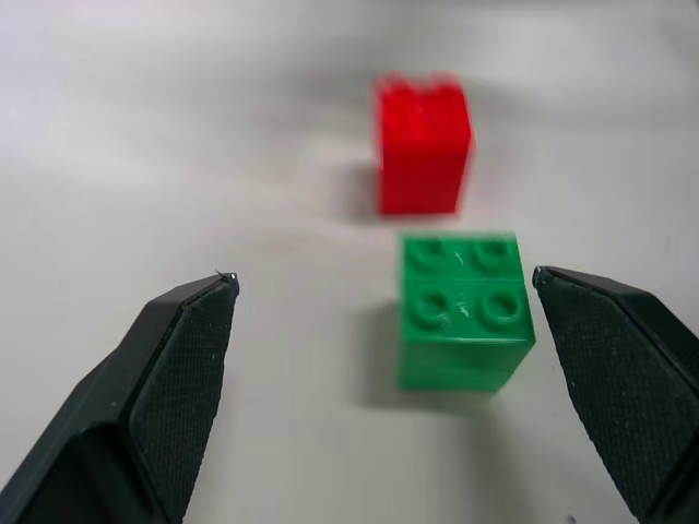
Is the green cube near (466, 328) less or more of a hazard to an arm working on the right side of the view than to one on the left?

more

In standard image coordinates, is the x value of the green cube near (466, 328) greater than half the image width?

yes

